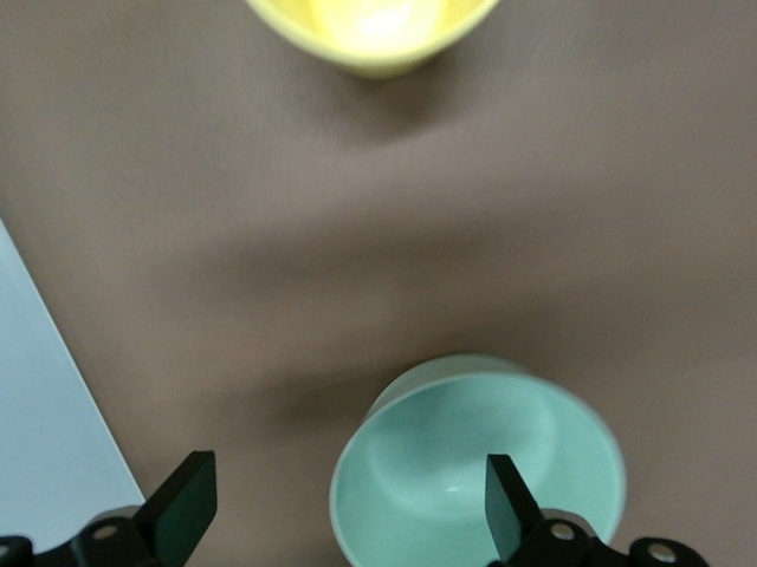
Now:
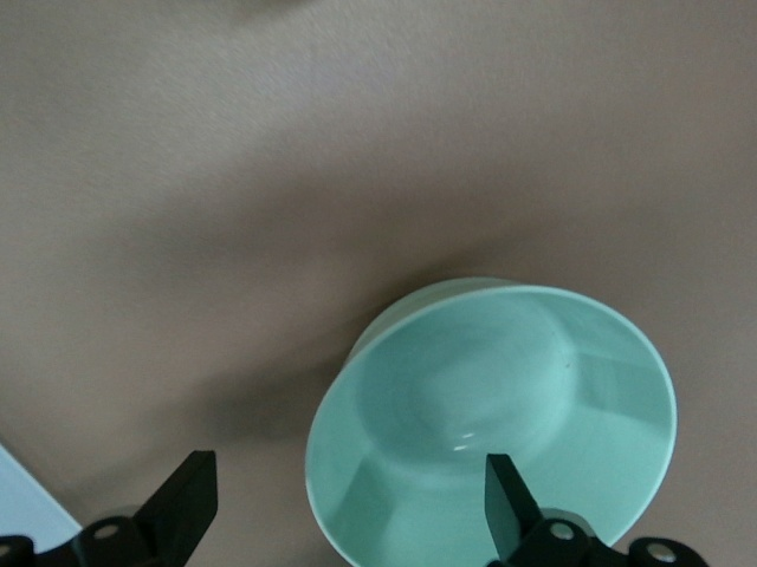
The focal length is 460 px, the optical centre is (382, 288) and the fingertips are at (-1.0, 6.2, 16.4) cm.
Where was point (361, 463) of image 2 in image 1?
[374, 492]
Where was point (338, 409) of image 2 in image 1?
[364, 445]
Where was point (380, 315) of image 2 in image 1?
[406, 373]
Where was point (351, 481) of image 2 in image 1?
[366, 505]
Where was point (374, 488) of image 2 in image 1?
[382, 514]
